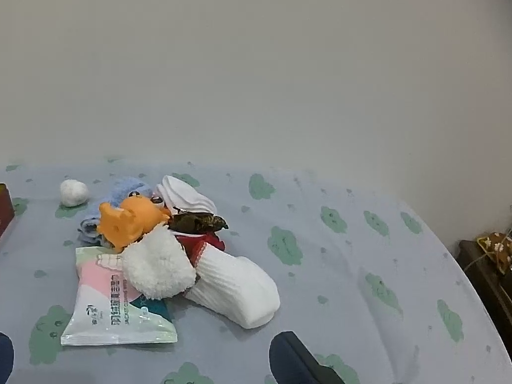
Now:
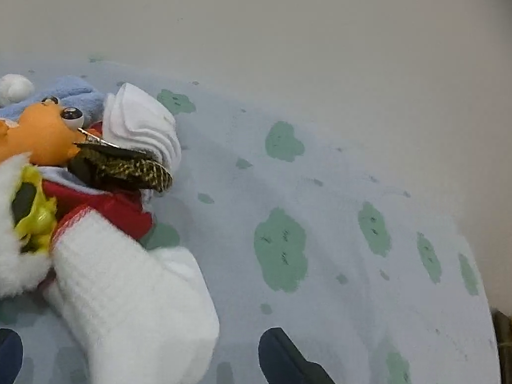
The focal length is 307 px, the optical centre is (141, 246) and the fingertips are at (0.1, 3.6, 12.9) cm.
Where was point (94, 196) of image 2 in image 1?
[200, 237]
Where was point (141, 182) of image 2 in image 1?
[218, 226]
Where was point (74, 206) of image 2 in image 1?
[195, 243]
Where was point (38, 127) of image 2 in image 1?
[144, 211]
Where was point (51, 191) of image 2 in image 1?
[178, 240]
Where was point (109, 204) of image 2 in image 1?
[208, 239]
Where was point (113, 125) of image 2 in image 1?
[175, 203]
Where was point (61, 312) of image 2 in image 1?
[200, 300]
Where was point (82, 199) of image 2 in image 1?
[196, 239]
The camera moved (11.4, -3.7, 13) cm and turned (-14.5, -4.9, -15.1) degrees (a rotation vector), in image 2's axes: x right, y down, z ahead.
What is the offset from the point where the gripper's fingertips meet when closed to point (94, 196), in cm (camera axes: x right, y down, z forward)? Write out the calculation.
In image 1: (200, 237)
Lens distortion: small
Without the rotation = (200, 237) rotated by (14.5, 4.9, 15.1) degrees = (241, 177)
Parallax in x = 241 - 94 = 147 px
Pixels from centre = 241 - 141 = 100 px
Depth = (focal length · move right - pixels from centre · move ahead) / parallax = (307 · 11.4 - 100 · 13) / 147 = (3499.8 - 1300) / 147 = 2199.8 / 147 = 15.0 cm
Right of the camera = (x - centre x) · depth / focal length = (94 - 141) · 15.0 / 307 = -2.3 cm
Down from the camera = (y - centre y) · depth / focal length = (196 - 246) · 15.0 / 307 = -2.4 cm
Offset = (right, down, depth) - fingertips = (-2.3, -2.4, 15.0) - (0.1, 3.6, 12.9) = (-2.4, -6.0, 2.1) cm
Would the fingertips close on that exact spot? no
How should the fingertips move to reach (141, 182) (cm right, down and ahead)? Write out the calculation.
In image 1: (218, 226)
Lens distortion: small
Without the rotation = (218, 226) rotated by (14.5, 4.9, 15.1) degrees = (264, 171)
Parallax in x = 264 - 141 = 123 px
Pixels from centre = 264 - 141 = 123 px
Depth = (focal length · move right - pixels from centre · move ahead) / parallax = (307 · 11.4 - 123 · 13) / 123 = (3499.8 - 1599) / 123 = 1900.8 / 123 = 15.5 cm
Right of the camera = (x - centre x) · depth / focal length = (141 - 141) · 15.5 / 307 = 0.0 cm
Down from the camera = (y - centre y) · depth / focal length = (182 - 246) · 15.5 / 307 = -3.2 cm
Offset = (right, down, depth) - fingertips = (0.0, -3.2, 15.5) - (0.1, 3.6, 12.9) = (-0.1, -6.8, 2.6) cm
Would the fingertips close on that exact spot? no
